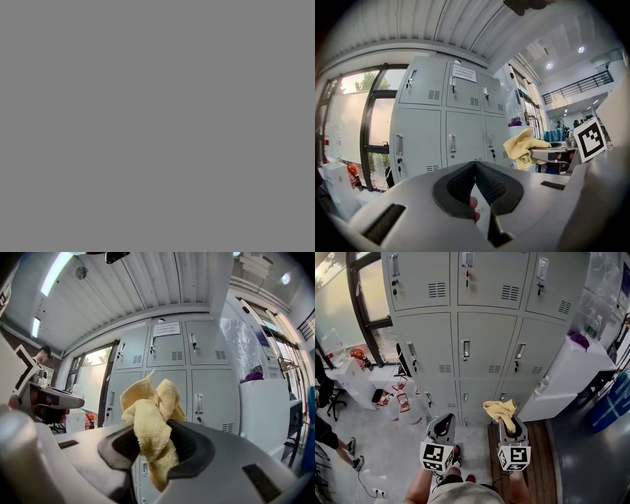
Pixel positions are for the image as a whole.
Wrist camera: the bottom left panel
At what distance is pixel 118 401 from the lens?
0.517m

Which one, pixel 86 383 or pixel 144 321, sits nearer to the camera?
pixel 144 321

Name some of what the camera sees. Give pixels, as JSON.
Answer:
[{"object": "long strip light", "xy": [55, 272]}]

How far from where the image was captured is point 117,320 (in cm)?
150.0

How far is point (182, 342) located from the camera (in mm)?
524

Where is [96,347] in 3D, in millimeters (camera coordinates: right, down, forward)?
(-1900, -961, 2034)

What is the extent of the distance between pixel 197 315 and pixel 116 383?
166.9cm

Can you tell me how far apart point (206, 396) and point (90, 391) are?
228.9 cm

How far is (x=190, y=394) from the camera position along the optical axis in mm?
416

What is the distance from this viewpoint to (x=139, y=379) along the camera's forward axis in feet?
1.720

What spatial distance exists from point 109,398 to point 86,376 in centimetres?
218.3

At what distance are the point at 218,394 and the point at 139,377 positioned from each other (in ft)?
1.617

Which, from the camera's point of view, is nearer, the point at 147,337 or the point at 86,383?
the point at 147,337

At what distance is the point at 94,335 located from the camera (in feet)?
5.597

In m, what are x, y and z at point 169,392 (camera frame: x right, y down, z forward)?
(0.015, 0.019, 0.104)

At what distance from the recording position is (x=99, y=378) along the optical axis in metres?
1.639

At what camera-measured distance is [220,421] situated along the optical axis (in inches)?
12.83

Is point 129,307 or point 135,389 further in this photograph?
point 129,307
